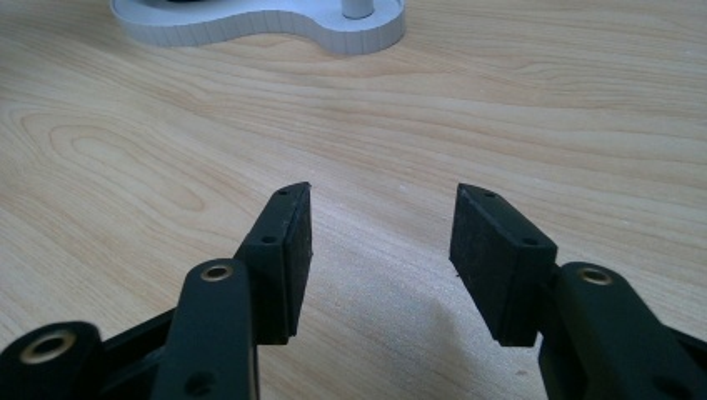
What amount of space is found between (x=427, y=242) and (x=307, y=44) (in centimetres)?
16.3

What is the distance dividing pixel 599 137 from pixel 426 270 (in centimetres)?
10.4

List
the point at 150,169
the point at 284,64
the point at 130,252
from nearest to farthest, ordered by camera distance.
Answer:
1. the point at 130,252
2. the point at 150,169
3. the point at 284,64

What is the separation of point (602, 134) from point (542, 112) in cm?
2.7

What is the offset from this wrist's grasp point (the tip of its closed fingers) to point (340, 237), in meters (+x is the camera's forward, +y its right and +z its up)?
(0.029, -0.013, -0.008)

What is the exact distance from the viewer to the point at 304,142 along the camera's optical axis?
0.581ft

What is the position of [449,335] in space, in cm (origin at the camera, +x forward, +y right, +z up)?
(11.4, 3.0, -4.3)

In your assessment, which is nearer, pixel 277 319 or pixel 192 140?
pixel 277 319

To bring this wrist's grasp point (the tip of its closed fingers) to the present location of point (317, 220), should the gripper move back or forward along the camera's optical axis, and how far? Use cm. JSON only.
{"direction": "forward", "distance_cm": 3.5}

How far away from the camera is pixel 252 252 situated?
0.073m

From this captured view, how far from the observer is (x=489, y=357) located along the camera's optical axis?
109mm

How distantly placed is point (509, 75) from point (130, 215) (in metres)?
0.199

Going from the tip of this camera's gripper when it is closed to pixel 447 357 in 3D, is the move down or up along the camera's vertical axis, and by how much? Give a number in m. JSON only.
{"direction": "down", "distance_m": 0.042}

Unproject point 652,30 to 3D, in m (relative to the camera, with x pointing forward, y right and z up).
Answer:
(0.207, 0.173, 0.097)

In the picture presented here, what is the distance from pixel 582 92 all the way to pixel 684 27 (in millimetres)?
90

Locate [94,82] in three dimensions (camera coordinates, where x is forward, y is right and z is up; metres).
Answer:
(0.233, -0.168, 0.076)

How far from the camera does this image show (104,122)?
0.671 feet

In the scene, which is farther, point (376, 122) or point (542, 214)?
point (376, 122)

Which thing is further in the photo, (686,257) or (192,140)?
(192,140)

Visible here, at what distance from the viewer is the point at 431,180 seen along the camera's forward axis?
0.505ft

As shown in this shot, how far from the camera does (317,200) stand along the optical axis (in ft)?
0.504

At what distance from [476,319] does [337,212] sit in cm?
6.5

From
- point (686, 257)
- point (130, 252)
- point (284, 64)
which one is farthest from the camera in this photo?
point (284, 64)

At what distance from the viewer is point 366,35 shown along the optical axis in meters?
0.213

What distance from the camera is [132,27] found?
0.847 feet

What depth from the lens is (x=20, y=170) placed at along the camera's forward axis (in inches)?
7.26

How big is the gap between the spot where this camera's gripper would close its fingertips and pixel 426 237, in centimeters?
3.2
